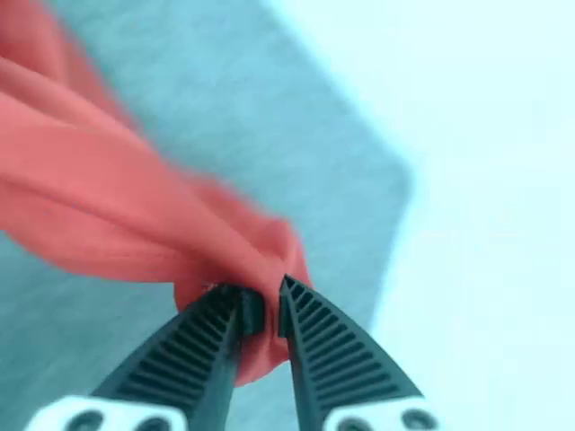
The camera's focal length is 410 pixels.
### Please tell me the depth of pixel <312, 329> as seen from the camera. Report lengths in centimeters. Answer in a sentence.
In camera coordinates, pixel <312, 329> has a depth of 10 cm.

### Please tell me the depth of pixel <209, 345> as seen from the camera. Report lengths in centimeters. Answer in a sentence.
In camera coordinates, pixel <209, 345> has a depth of 10 cm.

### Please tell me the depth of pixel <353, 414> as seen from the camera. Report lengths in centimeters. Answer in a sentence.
In camera coordinates, pixel <353, 414> has a depth of 7 cm.

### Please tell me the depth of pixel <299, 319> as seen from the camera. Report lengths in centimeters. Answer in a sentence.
In camera coordinates, pixel <299, 319> has a depth of 11 cm.

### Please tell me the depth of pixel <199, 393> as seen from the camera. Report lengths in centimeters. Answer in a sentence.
In camera coordinates, pixel <199, 393> has a depth of 8 cm.

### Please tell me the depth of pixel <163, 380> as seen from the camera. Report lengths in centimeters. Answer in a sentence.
In camera coordinates, pixel <163, 380> has a depth of 8 cm.

